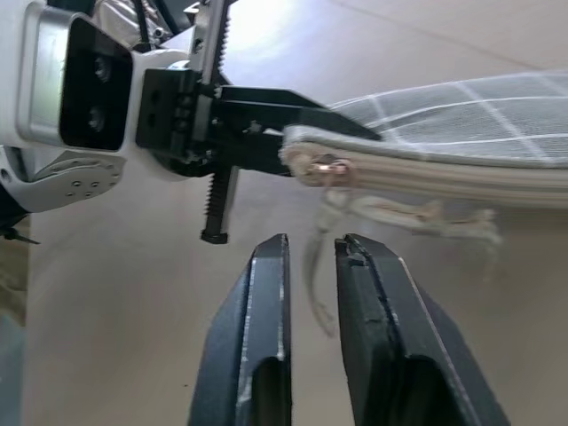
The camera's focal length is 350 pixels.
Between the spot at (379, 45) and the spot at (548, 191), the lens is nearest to the spot at (548, 191).
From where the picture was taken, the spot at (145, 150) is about 6.3 inches away.
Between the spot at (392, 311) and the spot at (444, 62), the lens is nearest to the spot at (392, 311).
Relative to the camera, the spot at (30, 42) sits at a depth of 4.1 inches.
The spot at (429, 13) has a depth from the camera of 13.3 inches.
